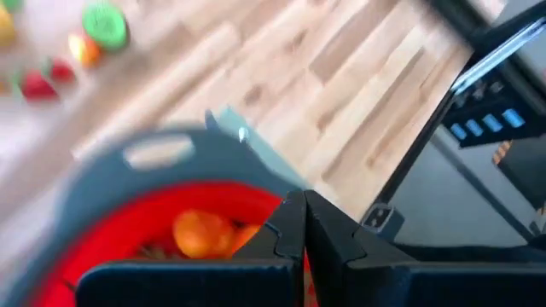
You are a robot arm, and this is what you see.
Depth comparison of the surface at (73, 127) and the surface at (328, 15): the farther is the surface at (328, 15).
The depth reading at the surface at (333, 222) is 0.075 metres.
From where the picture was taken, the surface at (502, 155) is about 1.746 metres away.
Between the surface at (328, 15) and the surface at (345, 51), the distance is 0.069 metres.
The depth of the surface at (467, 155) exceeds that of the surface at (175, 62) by 1.283 metres.
